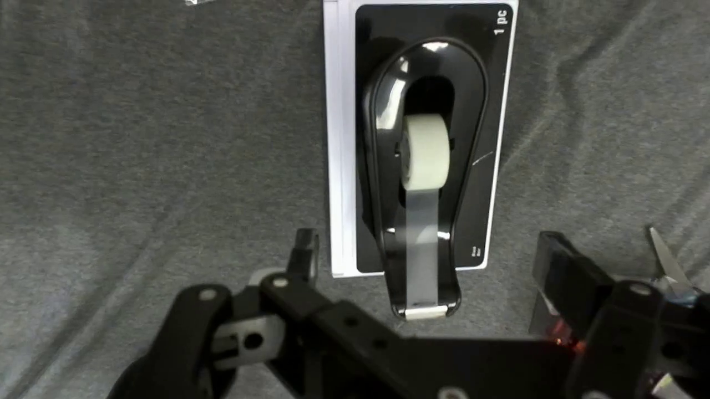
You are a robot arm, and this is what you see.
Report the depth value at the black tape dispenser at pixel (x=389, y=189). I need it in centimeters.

It's 24.8 centimetres away.

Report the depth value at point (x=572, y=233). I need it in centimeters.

It's 35.4 centimetres away.

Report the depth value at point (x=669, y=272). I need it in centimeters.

It's 37.7 centimetres away.

